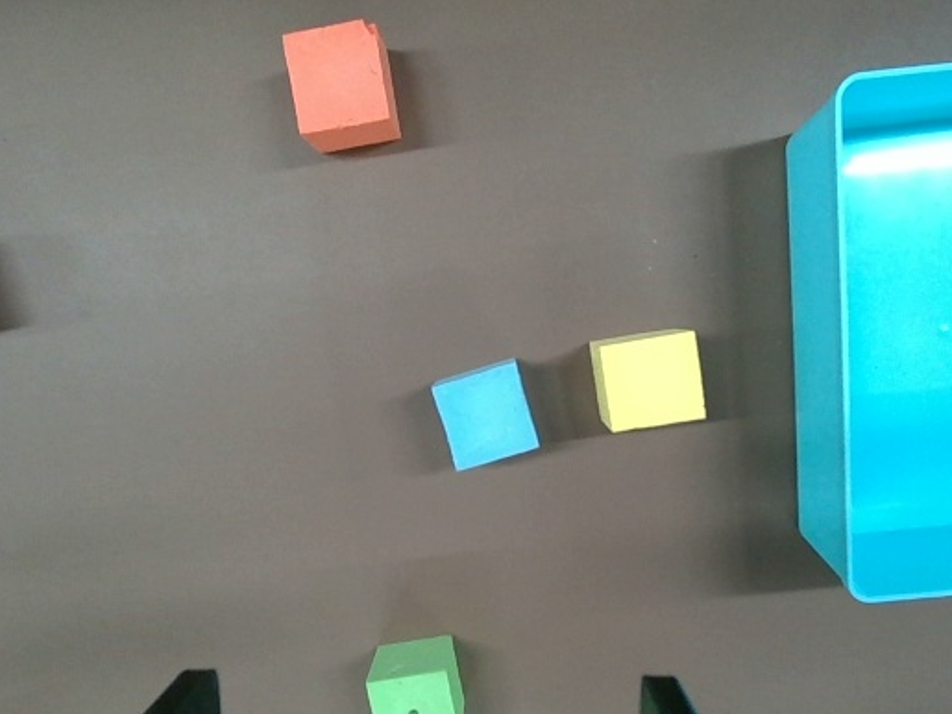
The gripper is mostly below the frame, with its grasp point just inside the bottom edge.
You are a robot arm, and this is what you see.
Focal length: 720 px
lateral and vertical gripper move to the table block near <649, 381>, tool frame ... right 12.5 cm, then up 5.5 cm
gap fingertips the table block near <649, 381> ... 34.9 cm
